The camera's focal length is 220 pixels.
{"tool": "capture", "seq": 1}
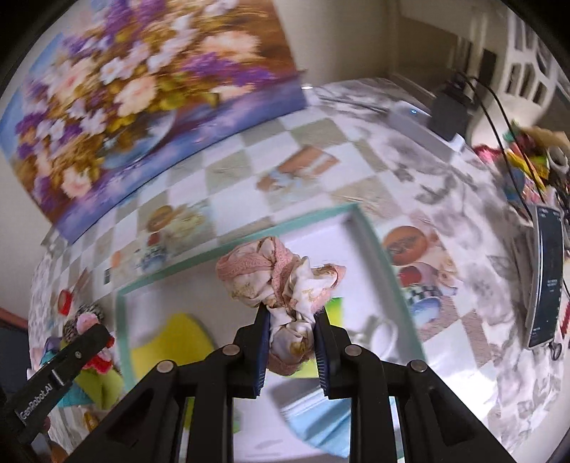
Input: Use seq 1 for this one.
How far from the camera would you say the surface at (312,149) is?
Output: Roughly 26.1 cm
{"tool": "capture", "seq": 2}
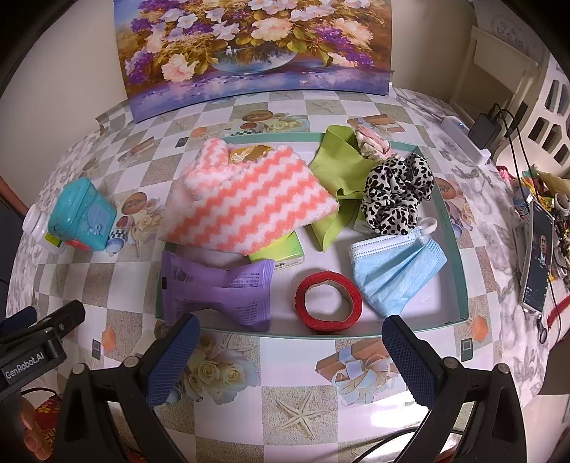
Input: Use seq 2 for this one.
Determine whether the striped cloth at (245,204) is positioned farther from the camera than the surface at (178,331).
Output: Yes
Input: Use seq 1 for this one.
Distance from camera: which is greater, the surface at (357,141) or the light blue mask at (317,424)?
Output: The surface at (357,141)
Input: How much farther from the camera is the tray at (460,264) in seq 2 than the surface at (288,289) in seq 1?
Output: 5.9 cm
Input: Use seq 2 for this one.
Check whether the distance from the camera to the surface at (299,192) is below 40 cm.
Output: Yes
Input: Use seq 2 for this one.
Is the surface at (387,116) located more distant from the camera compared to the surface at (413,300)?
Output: Yes
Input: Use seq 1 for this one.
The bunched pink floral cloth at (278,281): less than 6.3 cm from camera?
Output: No
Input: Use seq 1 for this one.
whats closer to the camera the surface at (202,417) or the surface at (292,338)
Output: The surface at (202,417)
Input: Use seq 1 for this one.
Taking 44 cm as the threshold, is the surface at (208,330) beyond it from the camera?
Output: No
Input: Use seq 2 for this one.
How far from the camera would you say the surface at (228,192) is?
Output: Roughly 17.4 cm
